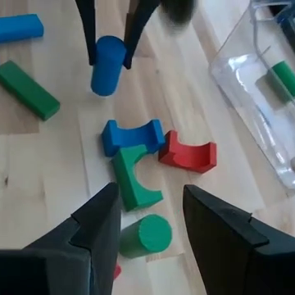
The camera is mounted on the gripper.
### From fingertips to the green cylinder at [145, 233], what's the distance? [centimeters]
10.9 cm.

### From fingertips to the blue cylinder at [107, 66], what's the distance? [centimeters]
18.9 cm.

